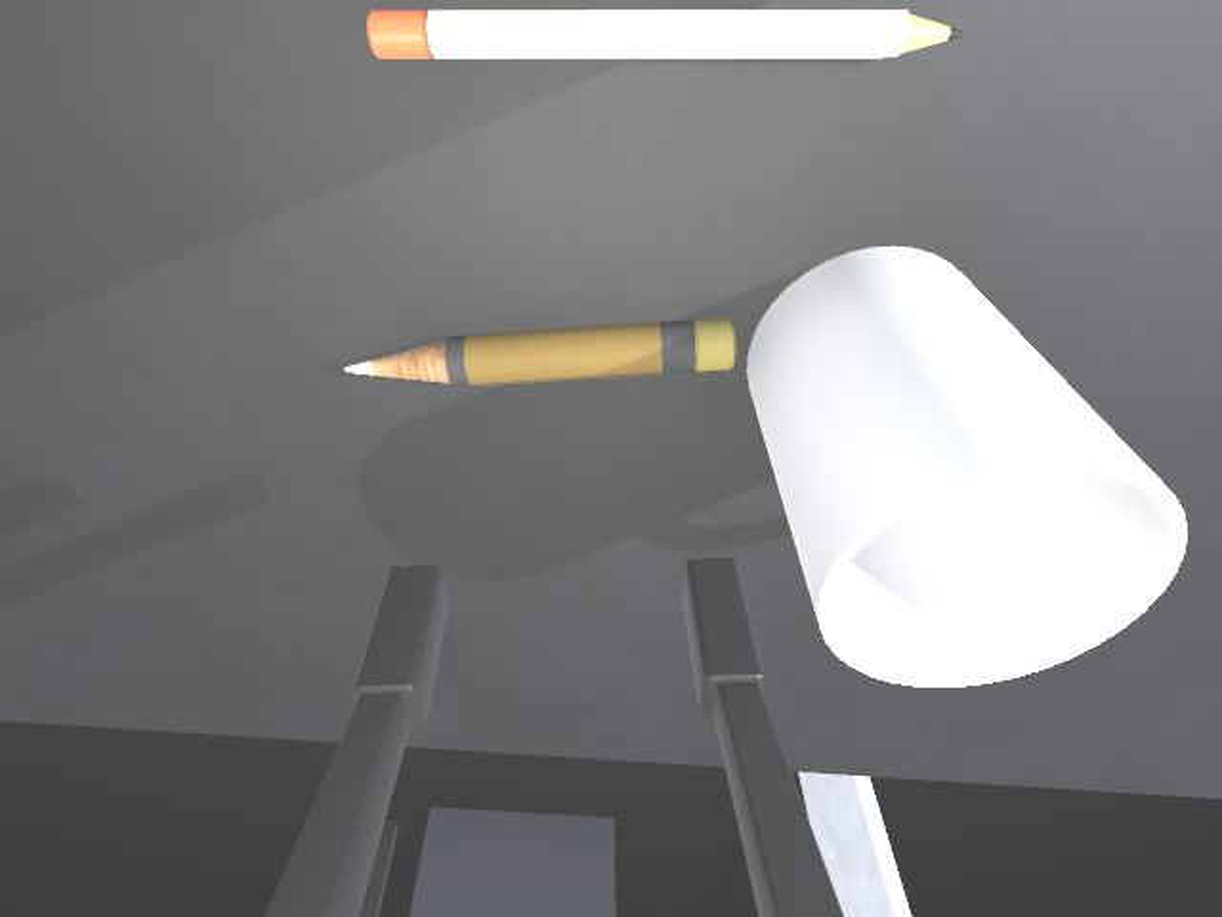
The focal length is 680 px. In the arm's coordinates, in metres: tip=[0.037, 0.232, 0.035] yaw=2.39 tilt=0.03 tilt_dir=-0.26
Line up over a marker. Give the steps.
Marker: pixel (566, 354)
Spot straight below the gripper: (579, 352)
Gap right in the image: about -0.004 m
Gap up in the image: about -0.001 m
Image right, in the arm's axes = (cos(yaw), sin(yaw)) = (cos(2.39), sin(2.39)) = (-0.731, 0.683)
Image up, in the arm's axes = (-sin(yaw), cos(yaw)) = (-0.683, -0.731)
Move = gap right * image right + gap up * image up = -0.004 * (-0.731, 0.683) + (-0.001) * (-0.683, -0.731) = (0.004, -0.002) m
Target = tip + move = (0.037, 0.232) + (0.004, -0.002) = (0.041, 0.230) m
Length of the move = sqrt(0.004^2 + (-0.002)^2) = 0.004 m
Lined up already (within 0.02 m)? 0.004 < 0.02, so yes
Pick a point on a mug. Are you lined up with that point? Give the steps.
Mug: pixel (923, 421)
Spot straight below the gripper: (579, 352)
Gap right in the image: about 0.074 m
Gap up in the image: about 0.022 m (measured in the arm's xy plane; from this camera angle, the point appears below the landing spot)
Image right, in the arm's axes = (cos(yaw), sin(yaw)) = (cos(2.39), sin(2.39)) = (-0.731, 0.683)
Image up, in the arm's axes = (-sin(yaw), cos(yaw)) = (-0.683, -0.731)
Move = gap right * image right + gap up * image up = 0.074 * (-0.731, 0.683) + 0.022 * (-0.683, -0.731) = (-0.069, 0.034) m
Target = tip + move = (0.037, 0.232) + (-0.069, 0.034) = (-0.032, 0.266) m
Length of the move = sqrt((-0.069)^2 + 0.034^2) = 0.077 m
Lined up (within 0.02 m)? 0.077 >= 0.02, so no
